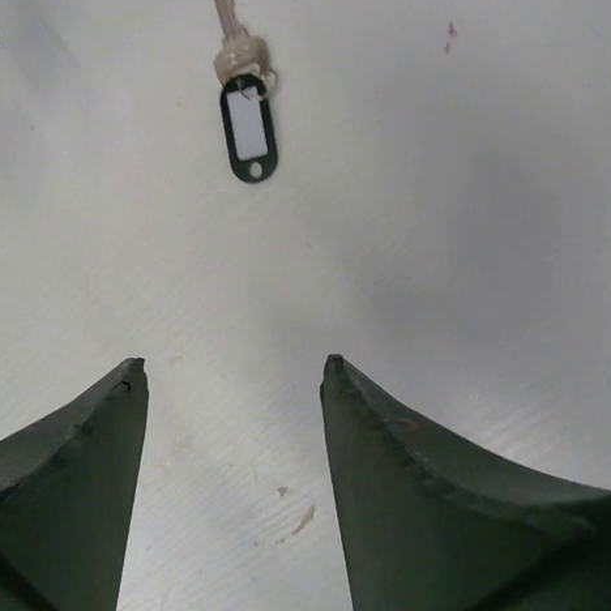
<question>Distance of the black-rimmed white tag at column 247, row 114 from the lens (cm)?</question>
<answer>That's 25.4 cm.</answer>
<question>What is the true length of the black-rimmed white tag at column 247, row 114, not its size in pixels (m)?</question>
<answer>Somewhere around 0.048 m.</answer>
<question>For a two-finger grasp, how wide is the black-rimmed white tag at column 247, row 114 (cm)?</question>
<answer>I'd estimate 2.2 cm.</answer>
